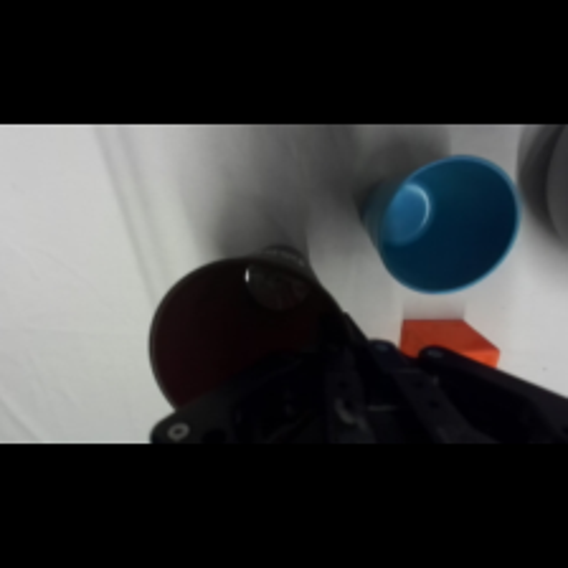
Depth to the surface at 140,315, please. 27.6 centimeters
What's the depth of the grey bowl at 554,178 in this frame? 20.5 centimeters
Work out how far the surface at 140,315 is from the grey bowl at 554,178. 33.3 centimeters
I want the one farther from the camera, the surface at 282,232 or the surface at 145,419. The surface at 145,419
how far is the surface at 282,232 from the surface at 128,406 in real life 23.7 centimeters
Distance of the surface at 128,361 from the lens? 29.2 centimeters
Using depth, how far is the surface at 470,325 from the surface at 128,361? 31.8 centimeters
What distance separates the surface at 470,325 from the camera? 27.5 centimeters
